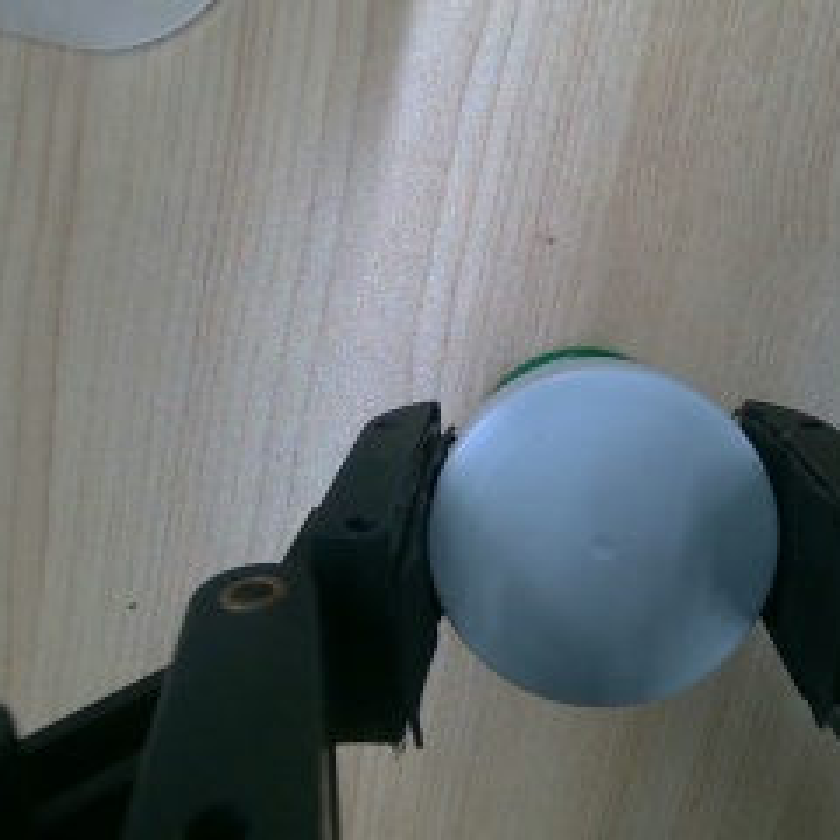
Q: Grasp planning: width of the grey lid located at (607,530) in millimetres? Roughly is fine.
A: Approximately 36 millimetres
